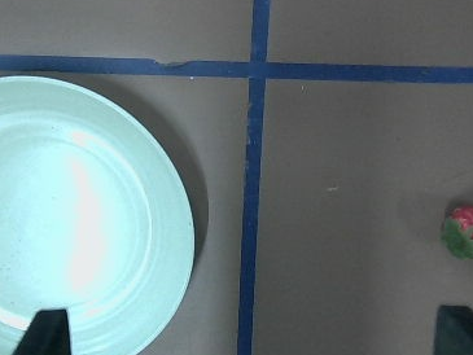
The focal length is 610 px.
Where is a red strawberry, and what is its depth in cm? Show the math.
Location: (472, 228)
Opposite edges: (470, 206), (470, 258)
Apparent size = 258 - 206 = 52 px
True size ≈ 3.1 cm
Depth = focal length × true size / apparent size = 610 × 3.1 / 52 = 36.4 cm
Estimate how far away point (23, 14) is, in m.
0.37
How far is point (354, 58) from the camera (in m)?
0.37
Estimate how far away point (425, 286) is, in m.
0.40
